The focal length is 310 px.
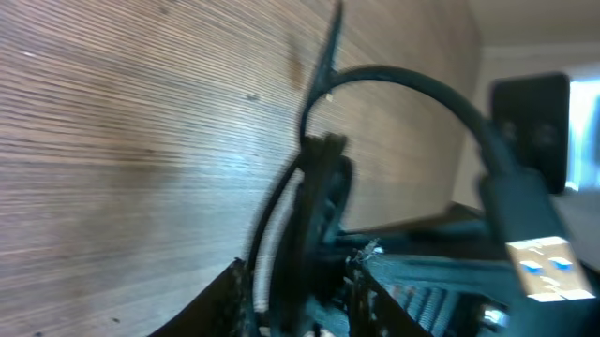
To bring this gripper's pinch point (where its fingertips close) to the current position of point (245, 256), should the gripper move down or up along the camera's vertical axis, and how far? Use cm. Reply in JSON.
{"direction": "down", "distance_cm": 4.4}

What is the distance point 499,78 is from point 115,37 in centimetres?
90.1

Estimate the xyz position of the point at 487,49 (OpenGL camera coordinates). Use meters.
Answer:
(0.499, 0.320, -0.802)

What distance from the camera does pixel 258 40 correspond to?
0.238 metres

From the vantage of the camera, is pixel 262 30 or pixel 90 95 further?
pixel 262 30

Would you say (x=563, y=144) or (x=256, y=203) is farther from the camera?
(x=256, y=203)

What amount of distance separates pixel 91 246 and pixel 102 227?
0.040 feet

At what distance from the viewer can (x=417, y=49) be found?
18.57 inches

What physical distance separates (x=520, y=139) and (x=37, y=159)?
0.219m

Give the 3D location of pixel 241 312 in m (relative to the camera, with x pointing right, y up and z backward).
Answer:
(-0.017, -0.041, -0.086)

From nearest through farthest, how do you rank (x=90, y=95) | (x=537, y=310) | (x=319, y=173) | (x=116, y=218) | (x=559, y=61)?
(x=537, y=310) → (x=319, y=173) → (x=90, y=95) → (x=116, y=218) → (x=559, y=61)

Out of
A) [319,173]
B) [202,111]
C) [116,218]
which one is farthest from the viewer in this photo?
[202,111]

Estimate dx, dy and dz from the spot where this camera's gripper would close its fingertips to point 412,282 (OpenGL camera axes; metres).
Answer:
(0.037, -0.003, -0.002)

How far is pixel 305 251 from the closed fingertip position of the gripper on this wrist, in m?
0.012

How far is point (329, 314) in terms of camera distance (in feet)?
0.342

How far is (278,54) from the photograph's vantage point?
10.10 inches

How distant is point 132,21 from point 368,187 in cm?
34.1

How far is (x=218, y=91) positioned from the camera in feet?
0.720

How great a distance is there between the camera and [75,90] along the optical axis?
6.12 inches

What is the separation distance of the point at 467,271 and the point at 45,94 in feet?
0.642

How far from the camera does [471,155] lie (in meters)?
0.826

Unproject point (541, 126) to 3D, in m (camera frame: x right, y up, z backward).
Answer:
(0.087, 0.015, -0.109)

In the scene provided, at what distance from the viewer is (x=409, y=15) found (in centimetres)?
42.8

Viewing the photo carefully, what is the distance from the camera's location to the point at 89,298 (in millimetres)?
178

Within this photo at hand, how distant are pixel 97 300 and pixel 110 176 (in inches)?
3.01

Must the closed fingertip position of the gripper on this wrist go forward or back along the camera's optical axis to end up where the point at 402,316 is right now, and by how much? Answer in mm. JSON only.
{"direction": "back", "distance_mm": 33}

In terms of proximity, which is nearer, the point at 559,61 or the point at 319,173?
the point at 319,173
